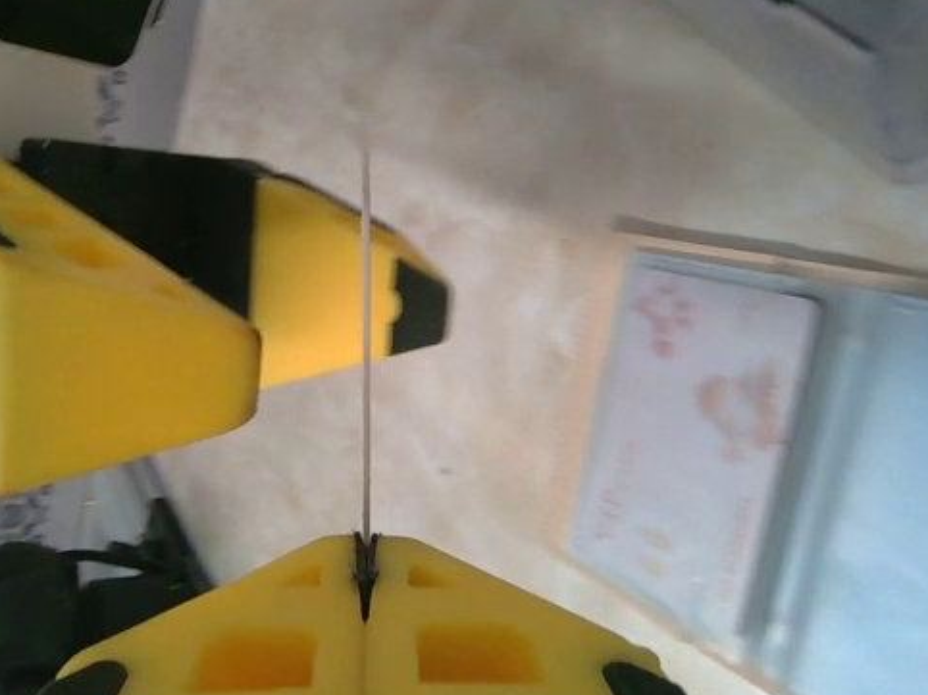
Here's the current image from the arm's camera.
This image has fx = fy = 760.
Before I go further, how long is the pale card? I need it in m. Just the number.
0.089
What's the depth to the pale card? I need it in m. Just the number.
0.199
